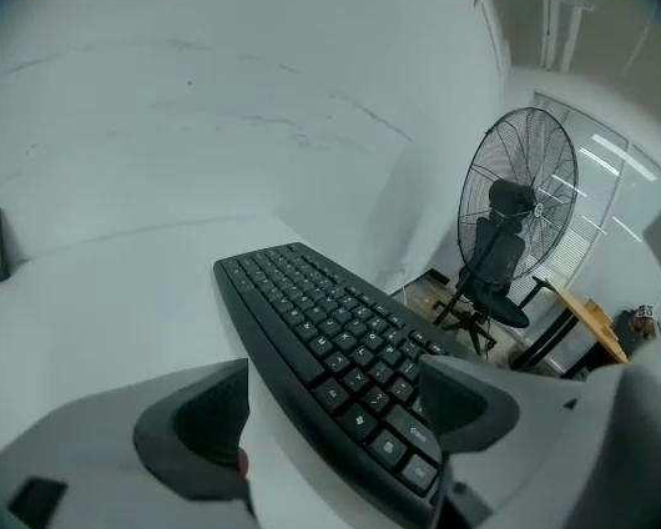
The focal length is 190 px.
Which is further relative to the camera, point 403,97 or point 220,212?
point 403,97

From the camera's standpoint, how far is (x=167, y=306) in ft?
0.546

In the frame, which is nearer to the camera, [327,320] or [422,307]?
[327,320]

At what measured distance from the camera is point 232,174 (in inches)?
12.74

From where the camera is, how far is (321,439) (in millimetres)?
89

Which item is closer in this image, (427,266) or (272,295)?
(272,295)

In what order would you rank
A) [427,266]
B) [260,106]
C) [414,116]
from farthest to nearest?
[427,266], [414,116], [260,106]

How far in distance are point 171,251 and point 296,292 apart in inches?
8.53

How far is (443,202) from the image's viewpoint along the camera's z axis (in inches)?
47.97

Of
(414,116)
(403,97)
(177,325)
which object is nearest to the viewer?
(177,325)

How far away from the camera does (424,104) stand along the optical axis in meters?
0.546

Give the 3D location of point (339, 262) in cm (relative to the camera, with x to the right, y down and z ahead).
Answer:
(3.7, -0.7, 73.5)

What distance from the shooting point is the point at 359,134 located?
0.463 meters

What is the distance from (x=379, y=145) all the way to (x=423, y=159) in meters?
0.354

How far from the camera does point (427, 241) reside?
1397 millimetres

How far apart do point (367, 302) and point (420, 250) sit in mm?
1400

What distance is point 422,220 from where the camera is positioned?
1.106 m

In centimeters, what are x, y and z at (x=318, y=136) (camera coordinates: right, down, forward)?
(-2.9, -30.3, 39.5)

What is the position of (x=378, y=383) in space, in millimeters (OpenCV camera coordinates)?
(34, 85, 119)

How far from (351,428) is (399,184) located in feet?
2.688

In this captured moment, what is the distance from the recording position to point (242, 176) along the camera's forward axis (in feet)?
1.115

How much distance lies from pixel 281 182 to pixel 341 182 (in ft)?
0.633

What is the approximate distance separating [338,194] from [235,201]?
0.975ft
